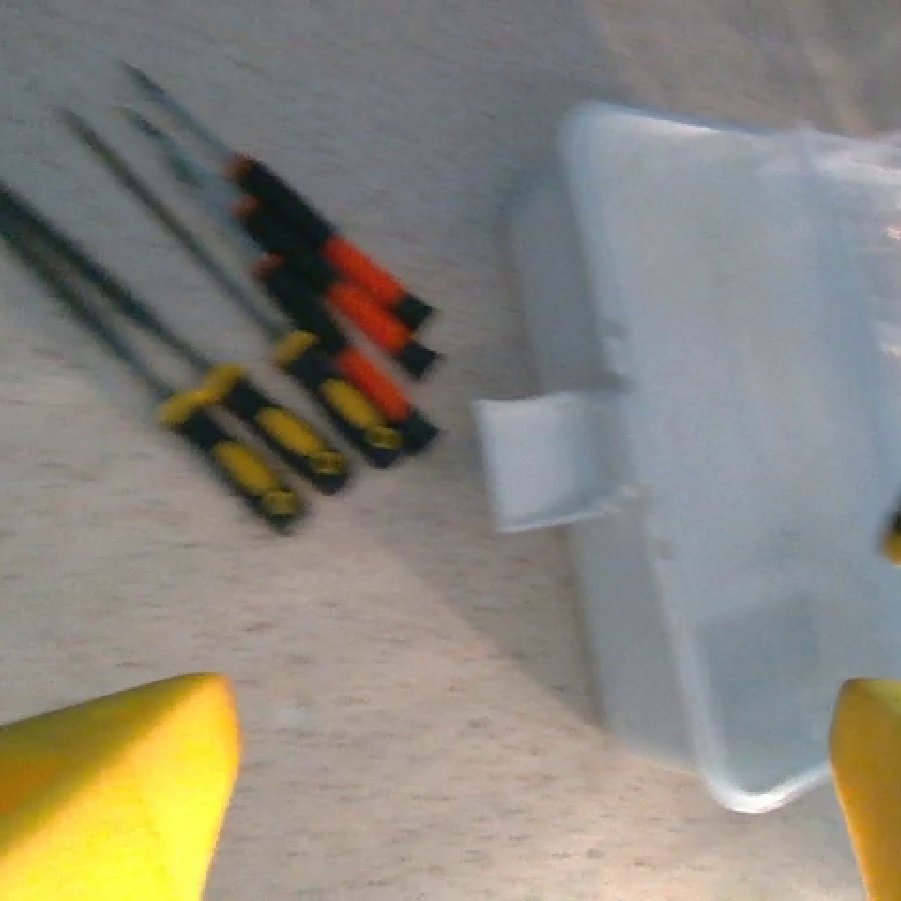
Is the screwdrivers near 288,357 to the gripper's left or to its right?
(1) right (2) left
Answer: 2
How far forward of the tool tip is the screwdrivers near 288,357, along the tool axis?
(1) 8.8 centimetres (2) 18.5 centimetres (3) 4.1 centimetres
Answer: 2
